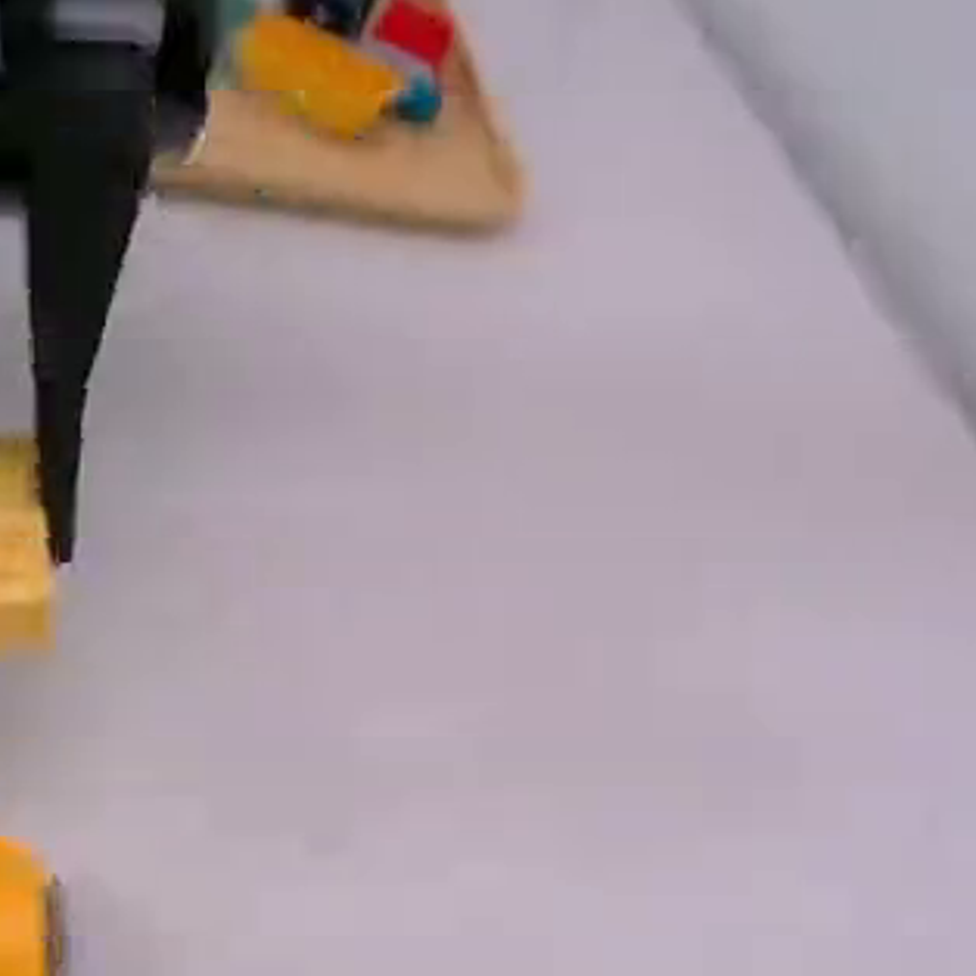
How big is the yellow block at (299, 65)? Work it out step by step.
Physical size ≈ 6.6 cm
Edges: (243, 35), (385, 112)
Size in pixels = √((385 − 243)² + (112 − 35)²) = 162 px
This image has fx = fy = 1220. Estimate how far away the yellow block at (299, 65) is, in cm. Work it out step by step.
Distance from the camera = focal length × physical size / size in pixels = 1220 × 6.6 / 162 = 49.7 cm
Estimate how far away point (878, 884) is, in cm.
34.8
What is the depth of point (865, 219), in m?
0.608
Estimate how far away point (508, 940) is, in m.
0.304
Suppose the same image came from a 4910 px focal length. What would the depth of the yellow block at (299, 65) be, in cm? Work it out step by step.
Distance from the camera = focal length × physical size / size in pixels = 4910 × 6.6 / 162 = 200.0 cm
